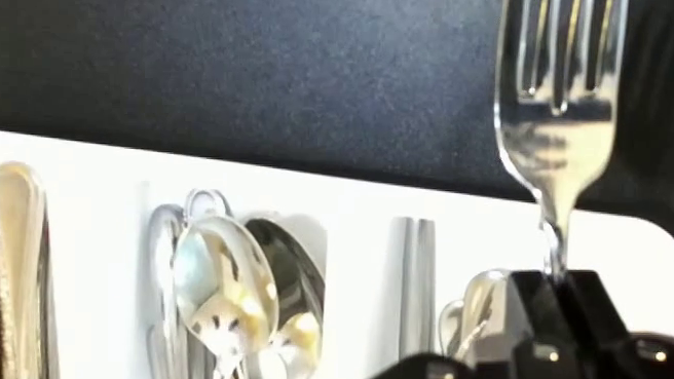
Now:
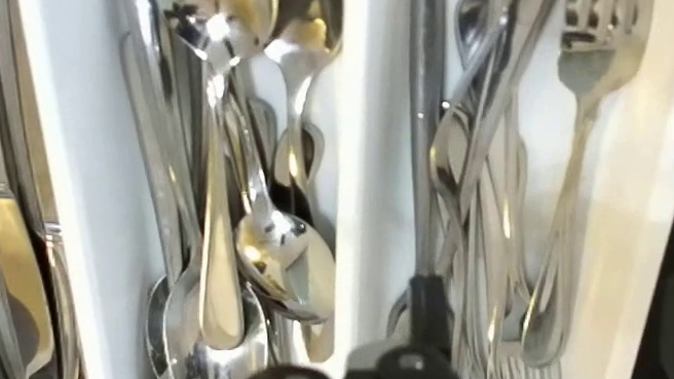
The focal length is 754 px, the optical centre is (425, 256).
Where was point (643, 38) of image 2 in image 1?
hidden
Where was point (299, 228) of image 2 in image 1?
out of view
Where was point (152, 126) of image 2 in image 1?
out of view
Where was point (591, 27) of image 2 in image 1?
hidden
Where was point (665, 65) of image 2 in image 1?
out of view
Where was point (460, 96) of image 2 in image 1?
out of view
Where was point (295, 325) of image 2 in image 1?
out of view
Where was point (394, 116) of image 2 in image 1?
out of view
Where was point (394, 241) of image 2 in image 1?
out of view
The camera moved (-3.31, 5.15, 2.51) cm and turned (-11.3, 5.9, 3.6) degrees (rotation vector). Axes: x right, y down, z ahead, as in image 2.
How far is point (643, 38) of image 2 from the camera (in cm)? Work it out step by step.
In image 1: hidden, so can't triangulate
Depth ≈ 23.0 cm
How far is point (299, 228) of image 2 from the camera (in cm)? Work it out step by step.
In image 1: out of view, so can't triangulate
Depth ≈ 27.3 cm
